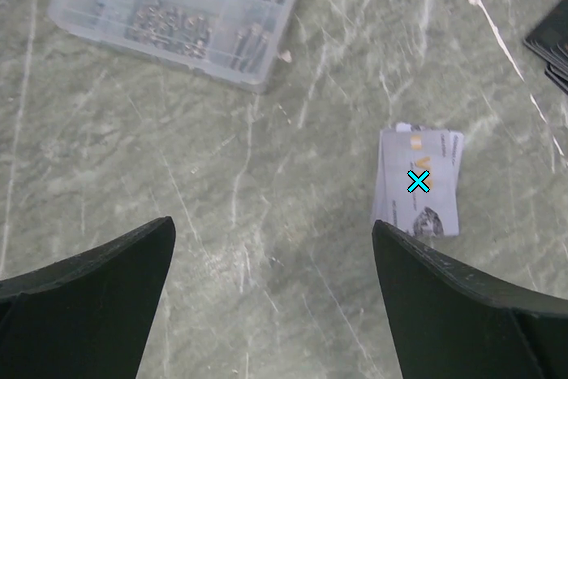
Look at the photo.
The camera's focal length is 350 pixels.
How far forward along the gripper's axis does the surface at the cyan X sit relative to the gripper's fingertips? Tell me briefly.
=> About 102 millimetres, forward only.
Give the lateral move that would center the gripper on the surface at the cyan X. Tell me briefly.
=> My estimate is 112 millimetres right.
